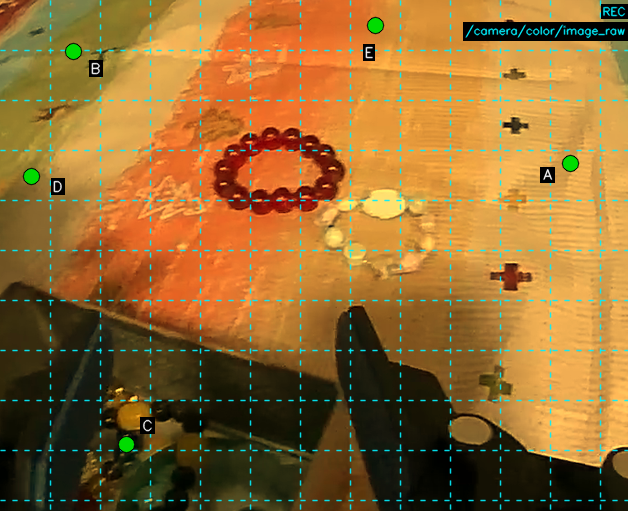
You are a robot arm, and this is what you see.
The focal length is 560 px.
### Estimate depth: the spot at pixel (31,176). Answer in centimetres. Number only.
34.5

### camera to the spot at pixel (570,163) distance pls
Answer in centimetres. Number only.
29.7

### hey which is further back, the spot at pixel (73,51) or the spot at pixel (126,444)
spot at pixel (73,51)

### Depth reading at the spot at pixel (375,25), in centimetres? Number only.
41.5

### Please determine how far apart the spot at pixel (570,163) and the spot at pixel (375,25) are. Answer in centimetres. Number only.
20.0

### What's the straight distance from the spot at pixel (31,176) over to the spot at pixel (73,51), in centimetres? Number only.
17.6

